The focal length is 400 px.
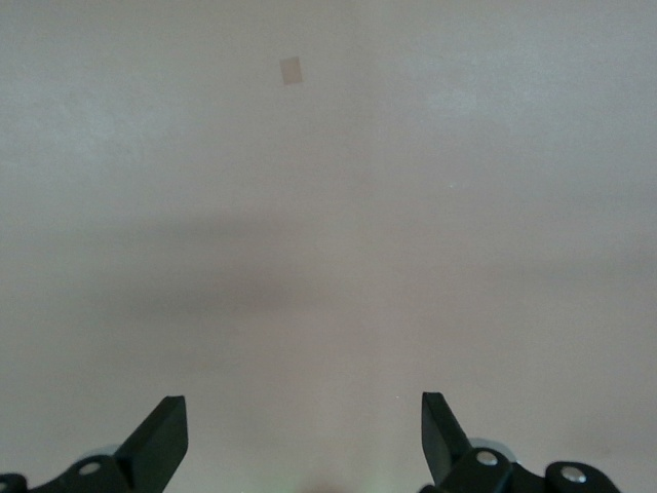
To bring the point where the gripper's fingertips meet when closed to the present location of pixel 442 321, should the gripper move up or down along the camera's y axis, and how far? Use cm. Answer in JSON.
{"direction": "down", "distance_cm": 3.7}

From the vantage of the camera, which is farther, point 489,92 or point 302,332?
point 302,332

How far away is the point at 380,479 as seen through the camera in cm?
62.6

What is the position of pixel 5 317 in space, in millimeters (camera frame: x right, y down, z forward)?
(-478, 98, 579)

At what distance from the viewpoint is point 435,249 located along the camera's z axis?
0.529 meters

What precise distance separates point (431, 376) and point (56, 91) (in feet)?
2.063

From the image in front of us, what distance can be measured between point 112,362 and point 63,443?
0.586 ft

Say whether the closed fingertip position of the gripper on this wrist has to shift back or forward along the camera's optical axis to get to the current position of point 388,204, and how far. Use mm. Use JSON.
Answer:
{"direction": "forward", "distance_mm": 353}

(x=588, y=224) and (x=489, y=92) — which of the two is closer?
(x=489, y=92)

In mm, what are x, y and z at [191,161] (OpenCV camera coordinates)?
(-182, -115, 514)

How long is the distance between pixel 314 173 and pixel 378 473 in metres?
0.476

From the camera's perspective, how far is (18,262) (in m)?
0.557

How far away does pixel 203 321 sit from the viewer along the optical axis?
1.867 feet

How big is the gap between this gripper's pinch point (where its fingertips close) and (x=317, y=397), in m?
0.457

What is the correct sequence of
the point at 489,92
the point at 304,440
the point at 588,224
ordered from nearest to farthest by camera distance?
the point at 489,92
the point at 588,224
the point at 304,440

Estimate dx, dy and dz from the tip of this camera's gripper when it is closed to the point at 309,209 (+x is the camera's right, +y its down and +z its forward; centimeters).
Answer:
(-1.9, -11.7, 35.8)

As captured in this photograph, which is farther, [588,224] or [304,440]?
[304,440]

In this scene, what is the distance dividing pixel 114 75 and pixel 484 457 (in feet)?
1.857

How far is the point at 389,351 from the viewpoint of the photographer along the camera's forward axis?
0.569m

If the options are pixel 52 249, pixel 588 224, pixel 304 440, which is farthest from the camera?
pixel 304 440

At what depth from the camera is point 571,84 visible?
0.472m

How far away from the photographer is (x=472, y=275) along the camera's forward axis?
536 millimetres

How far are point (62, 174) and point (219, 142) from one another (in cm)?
21.8

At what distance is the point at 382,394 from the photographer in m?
0.587

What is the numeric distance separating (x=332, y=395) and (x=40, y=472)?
50.2 centimetres

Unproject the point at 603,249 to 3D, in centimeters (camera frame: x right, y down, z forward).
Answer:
(35.7, -0.3, 51.9)

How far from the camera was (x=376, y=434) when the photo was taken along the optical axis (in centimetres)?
60.5
